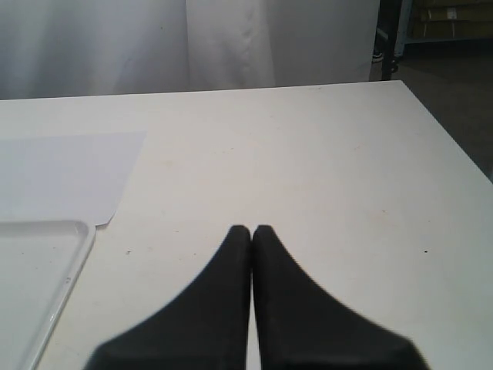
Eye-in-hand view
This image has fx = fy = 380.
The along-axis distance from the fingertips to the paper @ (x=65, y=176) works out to 346mm.
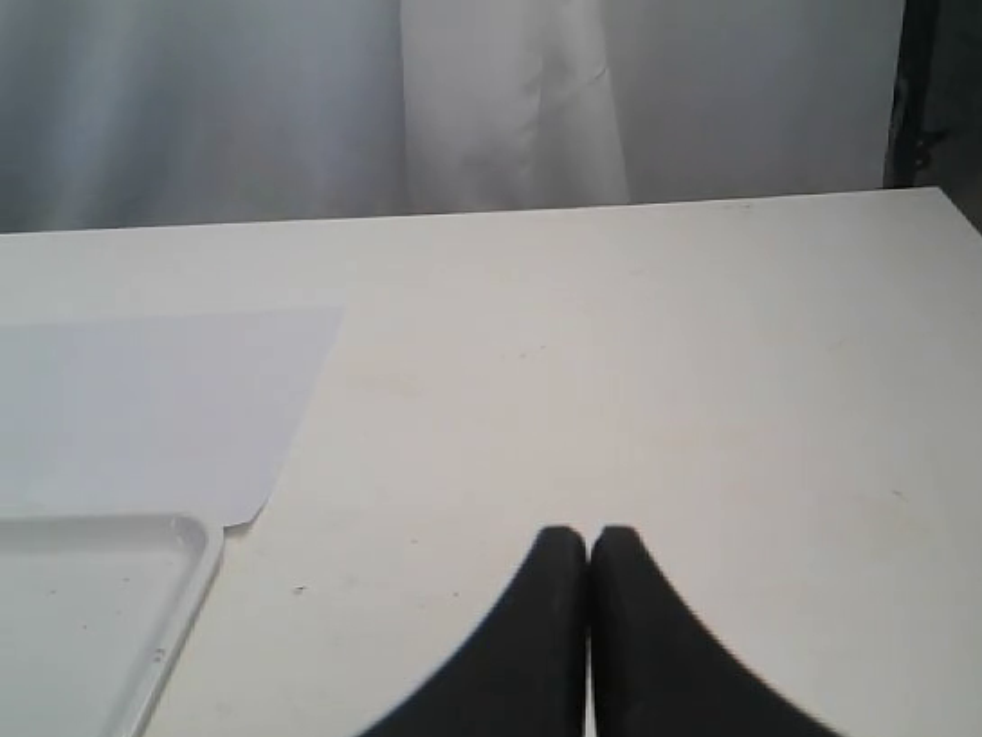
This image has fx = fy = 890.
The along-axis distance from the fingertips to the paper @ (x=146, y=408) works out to 350mm.
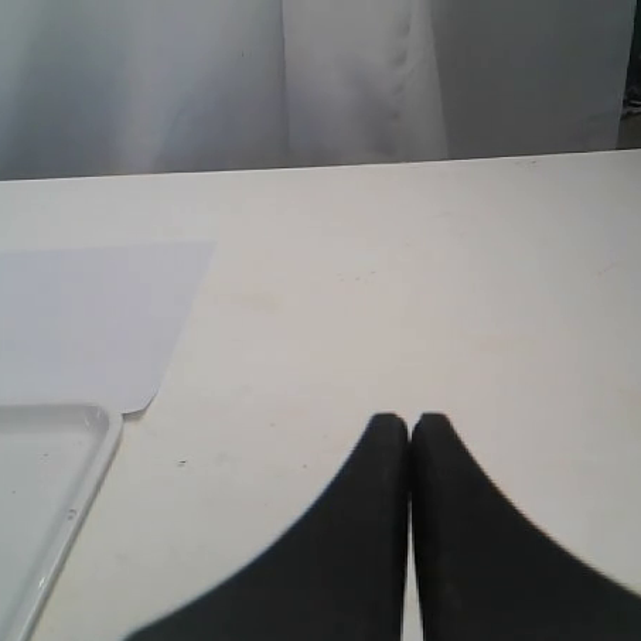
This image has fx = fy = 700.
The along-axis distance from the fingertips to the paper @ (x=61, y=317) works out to 352mm.
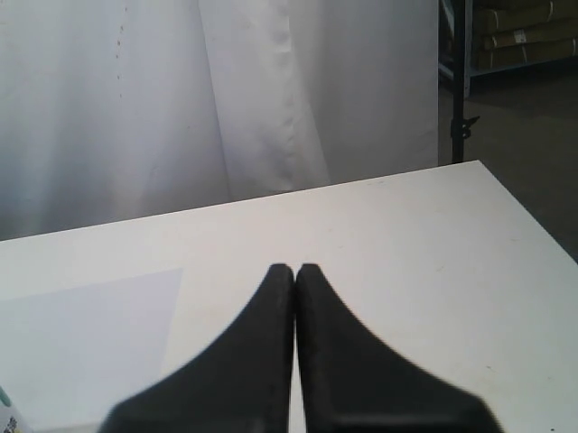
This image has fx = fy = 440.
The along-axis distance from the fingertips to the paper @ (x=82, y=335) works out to 297mm.
